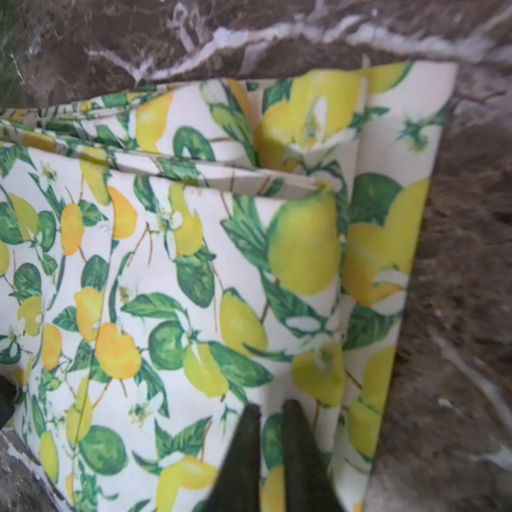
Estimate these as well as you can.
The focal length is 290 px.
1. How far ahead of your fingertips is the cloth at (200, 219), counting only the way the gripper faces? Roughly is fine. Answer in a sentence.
Looking down the gripper's axis, the fingertips are behind the cloth at (200, 219) by 1 in.
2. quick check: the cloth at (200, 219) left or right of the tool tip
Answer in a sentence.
Aligning the TCP with the cloth at (200, 219) requires a shift to the left.
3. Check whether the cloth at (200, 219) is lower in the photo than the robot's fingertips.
No.
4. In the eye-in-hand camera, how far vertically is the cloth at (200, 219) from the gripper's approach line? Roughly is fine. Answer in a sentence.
In the wrist camera image, the vertical offset of the cloth at (200, 219) from the gripper's pointing line is 2 in up.
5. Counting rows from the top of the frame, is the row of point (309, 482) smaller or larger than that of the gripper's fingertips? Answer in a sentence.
The row number is larger for point (309, 482).
